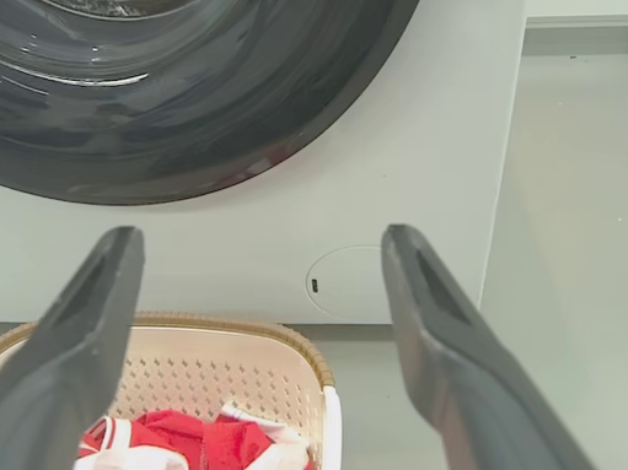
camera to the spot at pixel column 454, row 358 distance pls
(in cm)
7.9
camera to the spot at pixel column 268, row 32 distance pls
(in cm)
39.7
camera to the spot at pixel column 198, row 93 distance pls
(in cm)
42.1
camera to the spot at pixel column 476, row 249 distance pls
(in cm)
52.4
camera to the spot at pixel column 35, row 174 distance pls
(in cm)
46.2
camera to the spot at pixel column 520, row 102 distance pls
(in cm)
98.4
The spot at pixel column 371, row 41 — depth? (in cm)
38.5
